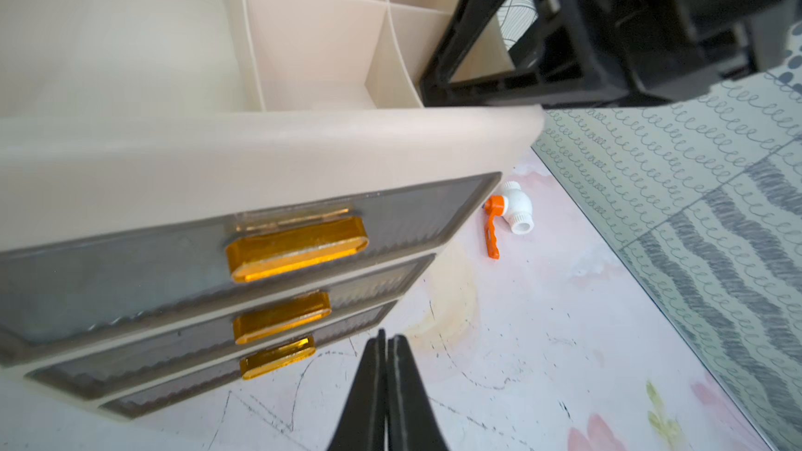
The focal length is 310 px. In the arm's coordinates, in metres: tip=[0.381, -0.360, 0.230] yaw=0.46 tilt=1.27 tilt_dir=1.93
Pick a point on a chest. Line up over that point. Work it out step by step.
Chest: pixel (236, 151)
Spot straight below the gripper: (303, 449)
Gap right in the picture ≈ -0.052 m
Gap up in the picture ≈ 0.029 m
Picture right, in the arm's axes = (cos(yaw), sin(yaw)) = (cos(0.46), sin(0.46)) = (0.896, 0.444)
Picture up, in the arm's axes = (-sin(yaw), cos(yaw)) = (-0.444, 0.896)
Move = gap right · picture right + gap up · picture up = -0.052 · (0.896, 0.444) + 0.029 · (-0.444, 0.896) = (-0.059, 0.003) m
Goal = tip + move = (0.381, -0.360) + (-0.059, 0.003) = (0.322, -0.357) m
Length of the move = √((-0.059)² + 0.003²) = 0.059 m
Lined up already (within 0.02 m)? 0.059 ≥ 0.02, so no
